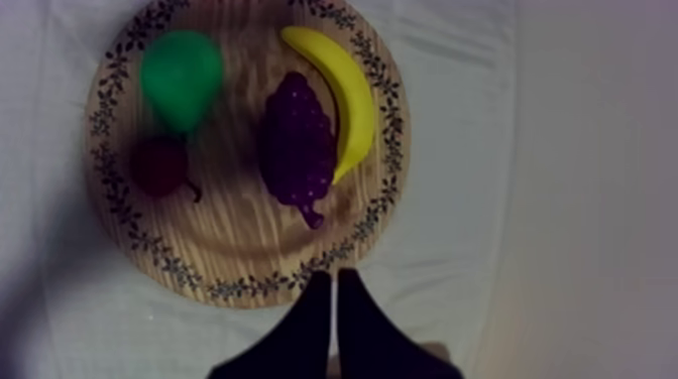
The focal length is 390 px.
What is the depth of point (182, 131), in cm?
28.6
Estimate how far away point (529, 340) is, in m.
0.463
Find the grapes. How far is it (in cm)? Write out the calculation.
Position in the image: (297, 145)
Edges: (297, 73), (297, 208)
Size in the image = 208 - 73 = 135 px
True size: about 11.6 cm
Depth = focal length * true size / size in the image = 390 * 11.6 / 135 = 33.5 cm
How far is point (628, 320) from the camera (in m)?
0.348
